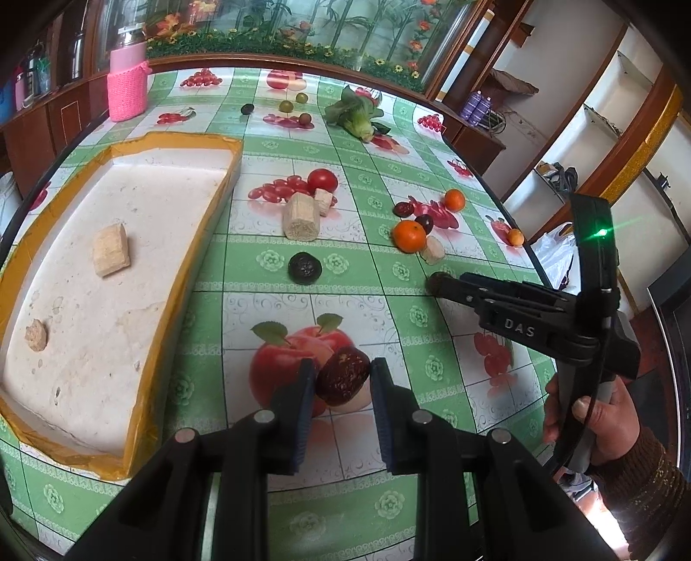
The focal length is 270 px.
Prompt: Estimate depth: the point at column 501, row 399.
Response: 21.5 cm

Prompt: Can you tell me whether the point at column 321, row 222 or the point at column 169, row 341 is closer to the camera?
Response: the point at column 169, row 341

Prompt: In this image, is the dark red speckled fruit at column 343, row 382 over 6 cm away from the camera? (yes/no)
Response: yes

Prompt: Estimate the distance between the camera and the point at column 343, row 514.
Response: 12.8 cm

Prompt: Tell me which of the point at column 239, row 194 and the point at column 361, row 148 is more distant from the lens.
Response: the point at column 361, row 148

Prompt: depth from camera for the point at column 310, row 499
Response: 12.8 cm

